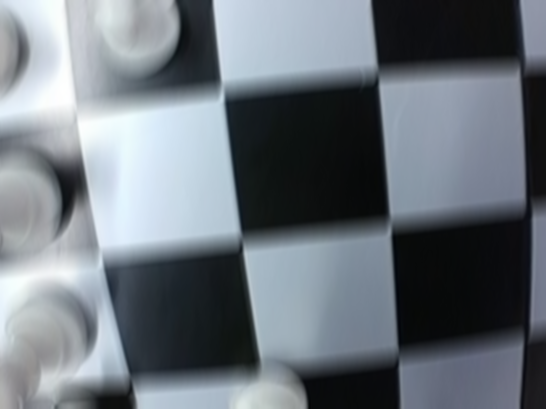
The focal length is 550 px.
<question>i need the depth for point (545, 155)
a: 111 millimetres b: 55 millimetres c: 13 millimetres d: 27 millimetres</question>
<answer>a</answer>
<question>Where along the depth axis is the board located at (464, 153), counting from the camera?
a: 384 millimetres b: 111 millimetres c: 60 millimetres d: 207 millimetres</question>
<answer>b</answer>
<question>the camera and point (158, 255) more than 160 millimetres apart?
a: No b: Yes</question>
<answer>a</answer>
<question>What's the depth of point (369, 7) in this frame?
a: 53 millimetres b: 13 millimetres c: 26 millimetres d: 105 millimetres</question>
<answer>d</answer>
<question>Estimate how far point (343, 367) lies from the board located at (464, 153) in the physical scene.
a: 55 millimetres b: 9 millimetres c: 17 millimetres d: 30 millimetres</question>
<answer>a</answer>
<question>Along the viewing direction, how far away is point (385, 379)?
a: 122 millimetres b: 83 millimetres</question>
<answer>a</answer>
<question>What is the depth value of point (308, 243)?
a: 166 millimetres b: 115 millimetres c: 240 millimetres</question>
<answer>b</answer>
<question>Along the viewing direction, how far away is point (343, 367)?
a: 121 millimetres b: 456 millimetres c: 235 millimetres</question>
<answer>a</answer>
